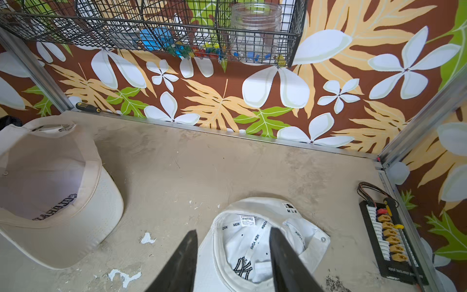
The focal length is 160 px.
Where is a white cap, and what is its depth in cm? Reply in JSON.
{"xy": [62, 202], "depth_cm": 34.7}
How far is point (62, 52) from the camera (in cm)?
52.4
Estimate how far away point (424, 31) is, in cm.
31.2
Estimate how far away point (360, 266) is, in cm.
32.0
